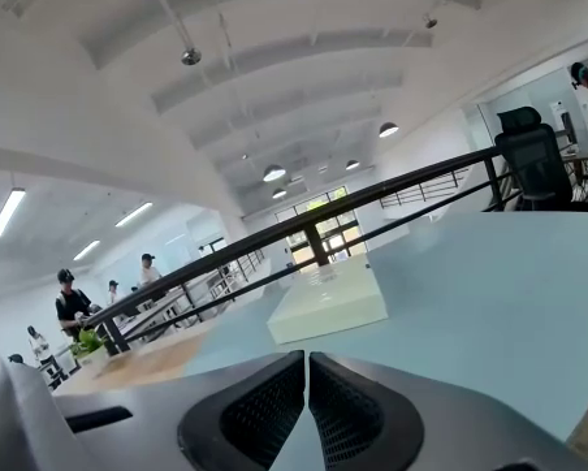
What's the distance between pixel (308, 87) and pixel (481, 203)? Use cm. 356.2
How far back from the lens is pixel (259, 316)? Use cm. 59.6
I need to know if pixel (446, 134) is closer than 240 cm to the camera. no
